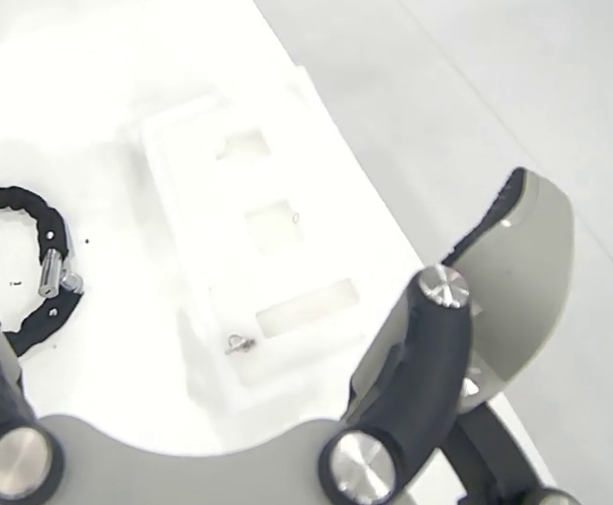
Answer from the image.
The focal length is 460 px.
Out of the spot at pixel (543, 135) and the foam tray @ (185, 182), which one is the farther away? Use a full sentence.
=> Of the spot at pixel (543, 135) and the foam tray @ (185, 182), the more remote from the camera is the spot at pixel (543, 135).
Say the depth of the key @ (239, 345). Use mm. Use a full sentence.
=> Relative to the camera, the key @ (239, 345) sits at a depth of 423 millimeters.
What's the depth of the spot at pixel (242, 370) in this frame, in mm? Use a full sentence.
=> In camera coordinates, the spot at pixel (242, 370) has a depth of 419 millimeters.
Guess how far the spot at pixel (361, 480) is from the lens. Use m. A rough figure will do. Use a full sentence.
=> From the lens, the spot at pixel (361, 480) is about 0.06 meters away.
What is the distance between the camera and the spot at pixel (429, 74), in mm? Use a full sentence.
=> The z-distance from the camera to the spot at pixel (429, 74) is 1304 millimeters.
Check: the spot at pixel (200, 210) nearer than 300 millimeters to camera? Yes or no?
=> no
